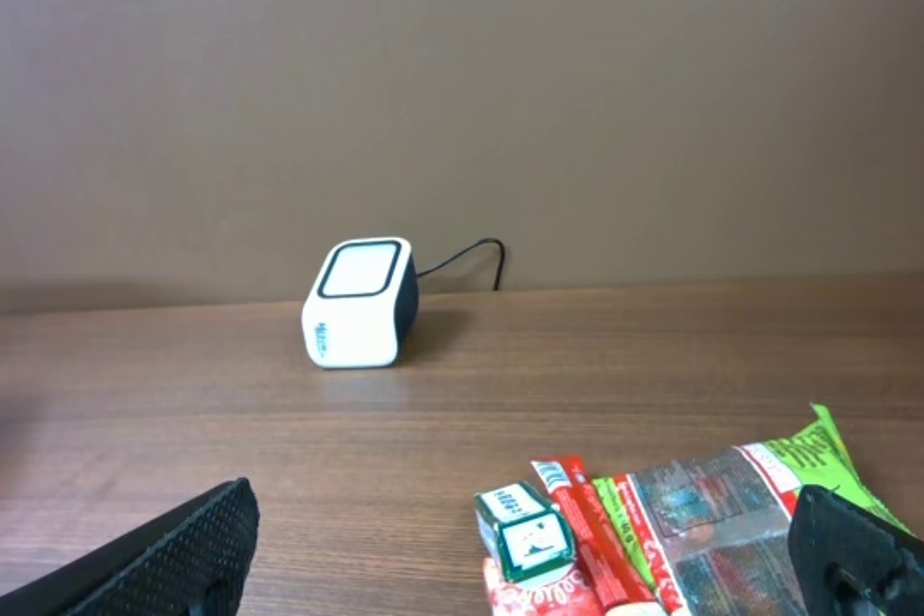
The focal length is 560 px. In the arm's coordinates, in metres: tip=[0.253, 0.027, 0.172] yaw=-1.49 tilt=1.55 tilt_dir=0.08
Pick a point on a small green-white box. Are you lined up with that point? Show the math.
Small green-white box: at (529, 531)
Spot straight below the gripper: below the picture
Gap right in the picture ~ -0.012 m
Gap up in the picture ~ 0.127 m
Picture right, in the arm's axes = (cos(yaw), sin(yaw)) = (cos(-1.49), sin(-1.49)) = (0.081, -0.997)
Picture up, in the arm's axes = (-sin(yaw), cos(yaw)) = (0.997, 0.081)
Move = gap right * picture right + gap up * picture up = -0.012 * (0.081, -0.997) + 0.127 * (0.997, 0.081) = (0.126, 0.022) m
Goal = tip + move = (0.253, 0.027) + (0.126, 0.022) = (0.379, 0.049) m
Length of the move = sqrt(0.126**2 + 0.022**2) = 0.128 m
Lined up (within 0.02 m)? 0.128 >= 0.02, so no
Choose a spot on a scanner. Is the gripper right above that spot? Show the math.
Scanner: at (361, 307)
Spot straight below the gripper: below the picture
Gap right in the picture ~ -0.160 m
Gap up in the picture ~ 0.377 m
Picture right, in the arm's axes = (cos(yaw), sin(yaw)) = (cos(-1.49), sin(-1.49)) = (0.081, -0.997)
Picture up, in the arm's axes = (-sin(yaw), cos(yaw)) = (0.997, 0.081)
Move = gap right * picture right + gap up * picture up = -0.160 * (0.081, -0.997) + 0.377 * (0.997, 0.081) = (0.363, 0.190) m
Goal = tip + move = (0.253, 0.027) + (0.363, 0.190) = (0.616, 0.217) m
Length of the move = sqrt(0.363**2 + 0.190**2) = 0.410 m
Lined up (within 0.02 m)? 0.410 >= 0.02, so no
